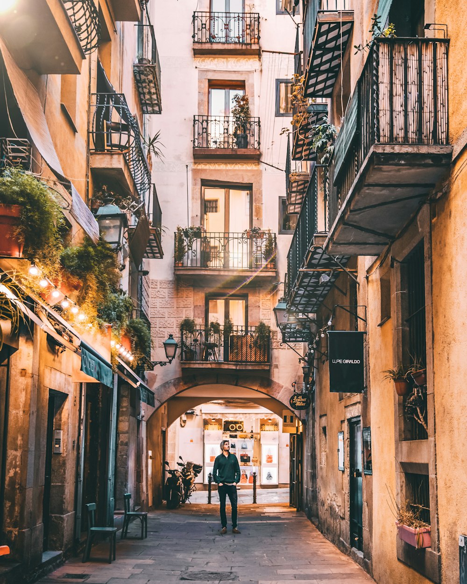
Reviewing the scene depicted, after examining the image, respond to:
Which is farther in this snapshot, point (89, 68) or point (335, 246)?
point (89, 68)

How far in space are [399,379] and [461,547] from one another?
2.55 metres

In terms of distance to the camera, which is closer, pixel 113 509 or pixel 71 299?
pixel 71 299

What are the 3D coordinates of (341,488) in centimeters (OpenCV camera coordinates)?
(208, 379, 1470)

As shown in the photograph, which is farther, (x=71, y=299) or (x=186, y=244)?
(x=186, y=244)

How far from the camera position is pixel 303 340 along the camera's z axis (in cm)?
2064

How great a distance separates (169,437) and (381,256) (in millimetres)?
27796

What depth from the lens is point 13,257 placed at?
26.3 feet

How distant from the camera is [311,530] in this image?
17.7m

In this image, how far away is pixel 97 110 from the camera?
14734 millimetres

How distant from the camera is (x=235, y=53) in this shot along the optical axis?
81.1 ft

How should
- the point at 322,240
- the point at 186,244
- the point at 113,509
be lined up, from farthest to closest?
the point at 186,244 > the point at 113,509 > the point at 322,240

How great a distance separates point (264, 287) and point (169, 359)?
3.77 meters

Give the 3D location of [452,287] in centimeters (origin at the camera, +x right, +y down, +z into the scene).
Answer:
(199, -4, 694)

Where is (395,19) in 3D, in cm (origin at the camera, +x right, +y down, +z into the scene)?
(191, -322, 898)

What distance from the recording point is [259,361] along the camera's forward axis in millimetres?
23250

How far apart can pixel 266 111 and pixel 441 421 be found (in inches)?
730

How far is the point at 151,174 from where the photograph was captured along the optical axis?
77.6 ft

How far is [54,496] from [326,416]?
7.75 m

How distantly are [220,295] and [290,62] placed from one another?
7.88 meters

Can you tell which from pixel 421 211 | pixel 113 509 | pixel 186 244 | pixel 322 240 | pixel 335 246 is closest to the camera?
pixel 421 211

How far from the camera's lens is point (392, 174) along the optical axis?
24.2ft

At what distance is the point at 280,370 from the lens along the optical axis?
2353 centimetres
